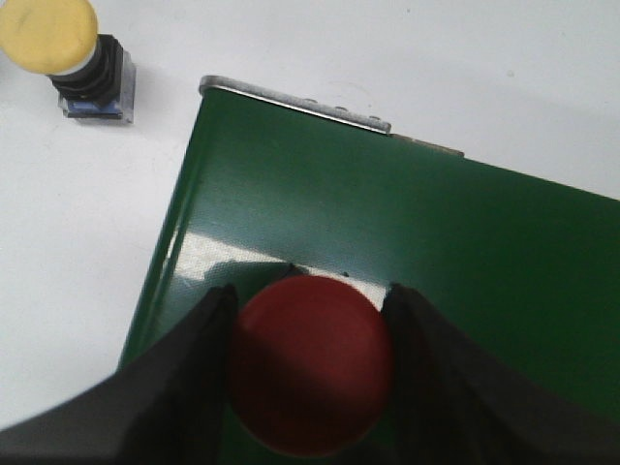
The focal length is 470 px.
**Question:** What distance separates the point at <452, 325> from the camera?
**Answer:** about 0.10 meters

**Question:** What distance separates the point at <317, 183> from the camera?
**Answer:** about 0.19 meters

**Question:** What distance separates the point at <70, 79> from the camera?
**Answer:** about 0.20 meters

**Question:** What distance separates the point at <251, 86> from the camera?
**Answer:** about 0.19 meters

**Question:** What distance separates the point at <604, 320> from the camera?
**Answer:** about 0.19 meters

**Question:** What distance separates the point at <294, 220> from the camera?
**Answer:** about 0.19 meters

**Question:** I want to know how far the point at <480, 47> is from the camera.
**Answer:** about 0.28 meters

